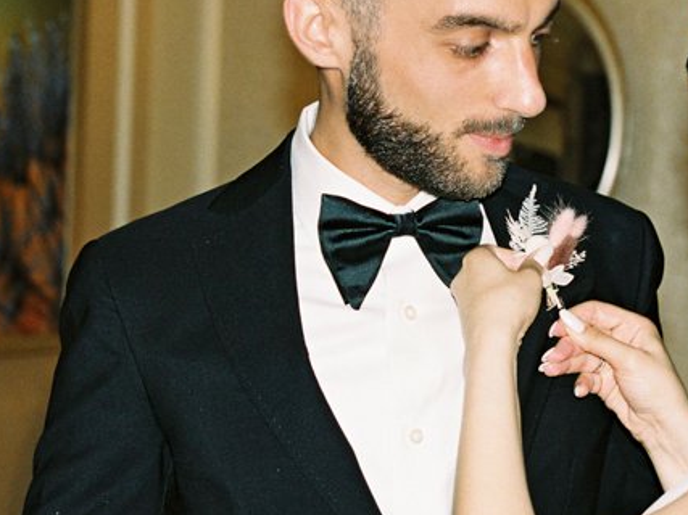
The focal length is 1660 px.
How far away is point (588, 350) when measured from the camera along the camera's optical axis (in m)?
2.18

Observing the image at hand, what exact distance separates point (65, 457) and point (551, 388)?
646mm

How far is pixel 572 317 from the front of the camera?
2.17m

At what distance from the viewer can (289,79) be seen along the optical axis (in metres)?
6.05

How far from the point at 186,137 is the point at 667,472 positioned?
411 cm

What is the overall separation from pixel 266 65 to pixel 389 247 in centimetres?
384

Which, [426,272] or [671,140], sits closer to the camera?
[426,272]

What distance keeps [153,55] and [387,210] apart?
393cm

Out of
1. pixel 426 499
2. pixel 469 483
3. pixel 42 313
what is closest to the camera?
pixel 469 483

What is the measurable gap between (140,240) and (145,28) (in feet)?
13.0

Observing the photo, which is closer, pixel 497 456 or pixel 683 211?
pixel 497 456

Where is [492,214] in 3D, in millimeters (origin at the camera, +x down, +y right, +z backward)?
(-62, 215, -2399)

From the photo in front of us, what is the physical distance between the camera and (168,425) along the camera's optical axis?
2.15 m

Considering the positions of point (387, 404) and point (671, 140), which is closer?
point (387, 404)

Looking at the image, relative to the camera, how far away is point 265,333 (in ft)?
7.18

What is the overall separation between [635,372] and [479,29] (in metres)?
0.50

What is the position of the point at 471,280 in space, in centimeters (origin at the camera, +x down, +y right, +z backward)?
(3, 16, -203)

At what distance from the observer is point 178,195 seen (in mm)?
6149

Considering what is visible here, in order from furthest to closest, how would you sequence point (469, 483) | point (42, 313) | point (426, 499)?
point (42, 313) > point (426, 499) > point (469, 483)

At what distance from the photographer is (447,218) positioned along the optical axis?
234 centimetres

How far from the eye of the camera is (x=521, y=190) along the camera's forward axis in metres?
2.46

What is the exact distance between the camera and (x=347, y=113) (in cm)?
234

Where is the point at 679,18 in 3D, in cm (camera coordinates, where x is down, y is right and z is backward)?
(-83, 117, -572)
